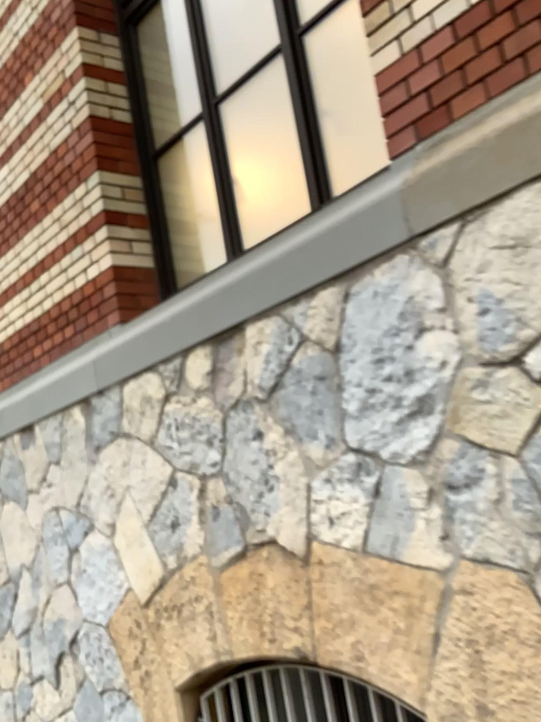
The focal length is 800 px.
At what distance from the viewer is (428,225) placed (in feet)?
7.44

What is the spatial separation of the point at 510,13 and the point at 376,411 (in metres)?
1.16

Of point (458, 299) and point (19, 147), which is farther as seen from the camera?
point (19, 147)

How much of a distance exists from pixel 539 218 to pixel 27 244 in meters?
3.32

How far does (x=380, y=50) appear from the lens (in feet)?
8.29

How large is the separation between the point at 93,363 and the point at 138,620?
1186 mm

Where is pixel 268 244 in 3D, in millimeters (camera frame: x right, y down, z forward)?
(-6, -424, 2913)

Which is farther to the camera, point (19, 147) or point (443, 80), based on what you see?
point (19, 147)

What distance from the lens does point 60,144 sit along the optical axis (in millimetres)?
4289

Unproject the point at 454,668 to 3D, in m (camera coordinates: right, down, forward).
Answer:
(0.51, 0.85, 2.19)

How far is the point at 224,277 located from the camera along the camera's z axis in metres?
3.05

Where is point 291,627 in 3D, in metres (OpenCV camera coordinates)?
(0.07, 0.91, 2.71)

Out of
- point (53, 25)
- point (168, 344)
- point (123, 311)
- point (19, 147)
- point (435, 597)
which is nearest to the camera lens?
point (435, 597)

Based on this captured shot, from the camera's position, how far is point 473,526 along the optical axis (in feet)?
7.05

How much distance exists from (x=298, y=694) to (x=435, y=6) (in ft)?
7.58

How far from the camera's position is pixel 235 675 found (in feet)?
10.0

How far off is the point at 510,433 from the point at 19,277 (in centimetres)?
338

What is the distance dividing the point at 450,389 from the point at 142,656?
1.99 m

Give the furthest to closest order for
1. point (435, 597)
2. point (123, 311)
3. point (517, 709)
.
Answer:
point (123, 311)
point (435, 597)
point (517, 709)

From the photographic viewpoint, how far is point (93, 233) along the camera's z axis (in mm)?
4079

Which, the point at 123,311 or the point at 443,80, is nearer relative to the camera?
the point at 443,80

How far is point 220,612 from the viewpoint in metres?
3.02

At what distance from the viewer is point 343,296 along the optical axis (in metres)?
2.53
